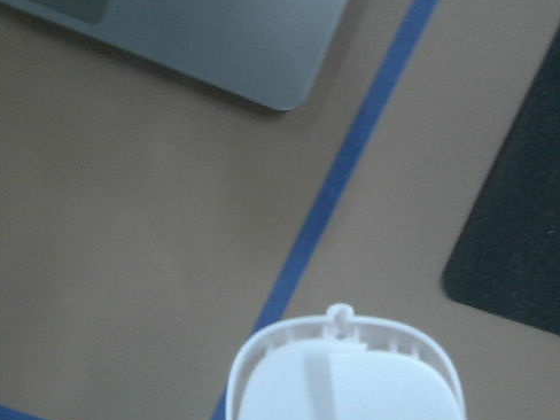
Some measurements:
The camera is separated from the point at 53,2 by 8.2 in.
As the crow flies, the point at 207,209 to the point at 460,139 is 4.6 in.
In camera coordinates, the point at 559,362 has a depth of 10.2 in.
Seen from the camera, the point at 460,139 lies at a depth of 9.1 in.
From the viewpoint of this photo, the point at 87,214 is 9.3 in away.
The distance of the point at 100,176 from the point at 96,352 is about 3.3 in.
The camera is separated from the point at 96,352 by 10.0 in.
